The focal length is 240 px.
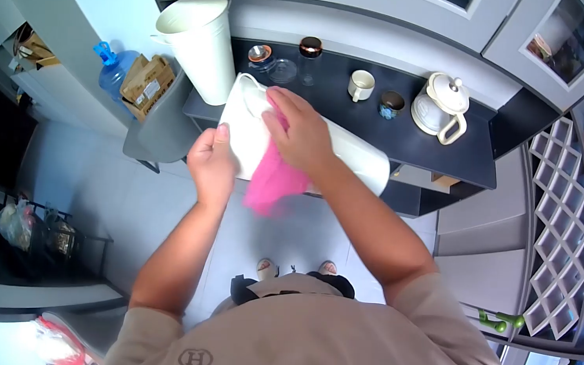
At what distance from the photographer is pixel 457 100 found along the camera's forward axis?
1.885 ft

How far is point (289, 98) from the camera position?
1.171 ft

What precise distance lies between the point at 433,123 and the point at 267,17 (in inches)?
26.09

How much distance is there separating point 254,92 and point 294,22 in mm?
485

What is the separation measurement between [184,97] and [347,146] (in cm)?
61.8

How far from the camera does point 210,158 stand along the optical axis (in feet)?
1.040

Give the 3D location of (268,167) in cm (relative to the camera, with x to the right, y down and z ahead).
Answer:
(-3.7, -2.4, 37.3)

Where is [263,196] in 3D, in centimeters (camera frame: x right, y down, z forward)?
(-4.9, 2.4, 40.6)

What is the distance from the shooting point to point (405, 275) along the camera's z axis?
29.6 cm

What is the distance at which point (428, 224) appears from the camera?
58.99 inches

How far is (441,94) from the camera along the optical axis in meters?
0.581

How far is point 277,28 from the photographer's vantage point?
0.687 metres

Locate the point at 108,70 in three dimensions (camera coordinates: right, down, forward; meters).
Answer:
(-0.835, -0.497, 0.770)

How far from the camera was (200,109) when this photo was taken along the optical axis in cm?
79.5

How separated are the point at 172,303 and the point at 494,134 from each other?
119.3cm

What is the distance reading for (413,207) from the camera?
4.689 ft
